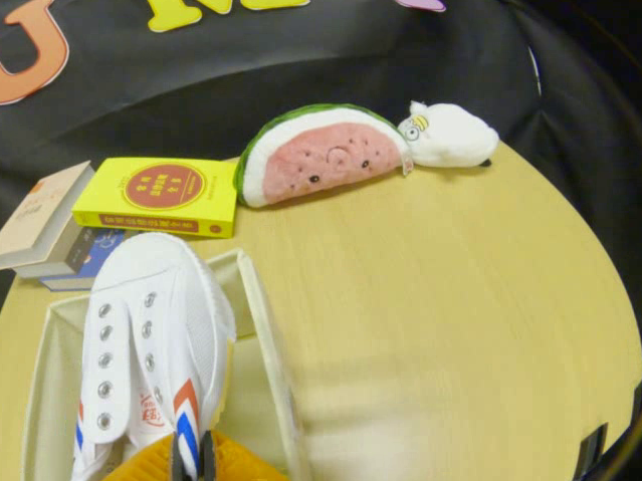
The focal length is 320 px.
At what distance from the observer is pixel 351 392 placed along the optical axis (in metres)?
0.31

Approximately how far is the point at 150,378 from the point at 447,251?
0.43 m

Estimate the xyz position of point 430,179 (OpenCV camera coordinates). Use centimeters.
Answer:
(21.6, -13.5, 58.1)

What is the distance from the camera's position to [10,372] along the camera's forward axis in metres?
0.28

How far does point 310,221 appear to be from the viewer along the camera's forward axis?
512mm

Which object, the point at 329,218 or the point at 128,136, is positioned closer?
the point at 329,218

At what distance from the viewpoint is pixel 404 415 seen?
0.28 metres

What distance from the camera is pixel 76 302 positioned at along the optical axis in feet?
0.69

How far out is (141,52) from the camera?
50.4 cm

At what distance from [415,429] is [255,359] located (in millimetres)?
200

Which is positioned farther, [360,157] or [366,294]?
[360,157]

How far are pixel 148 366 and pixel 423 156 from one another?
0.57 metres

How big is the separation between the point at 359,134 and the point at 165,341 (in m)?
0.47

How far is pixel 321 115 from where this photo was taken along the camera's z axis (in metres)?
0.48

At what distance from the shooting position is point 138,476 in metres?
0.07

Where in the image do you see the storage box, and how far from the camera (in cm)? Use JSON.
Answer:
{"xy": [271, 343], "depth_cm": 18.0}

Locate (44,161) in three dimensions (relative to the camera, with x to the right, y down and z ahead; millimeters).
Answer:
(-637, -267, 562)

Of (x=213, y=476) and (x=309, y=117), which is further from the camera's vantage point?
(x=309, y=117)
